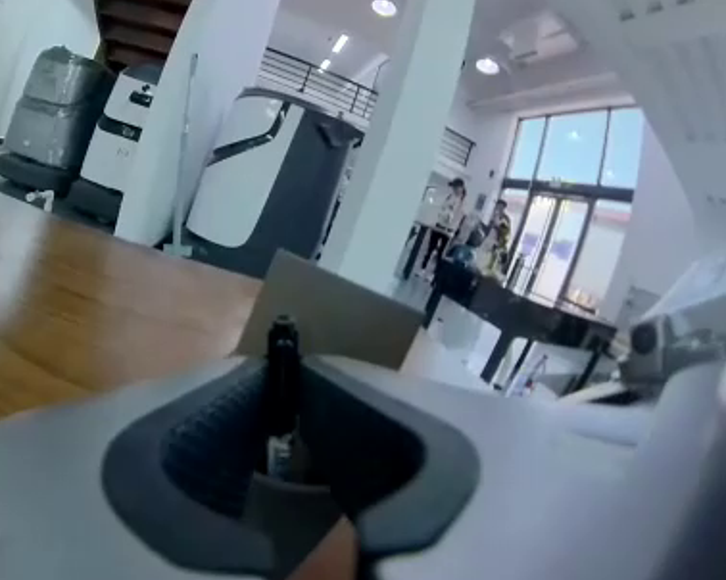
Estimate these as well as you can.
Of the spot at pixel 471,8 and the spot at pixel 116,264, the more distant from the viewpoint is the spot at pixel 471,8.
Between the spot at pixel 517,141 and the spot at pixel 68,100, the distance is 887.7 cm.
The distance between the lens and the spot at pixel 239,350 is 15.7 cm.
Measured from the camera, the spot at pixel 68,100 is 96.1 cm away.
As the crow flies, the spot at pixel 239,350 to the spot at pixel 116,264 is 33.3 cm.
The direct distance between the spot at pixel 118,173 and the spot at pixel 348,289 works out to 189.6 cm.
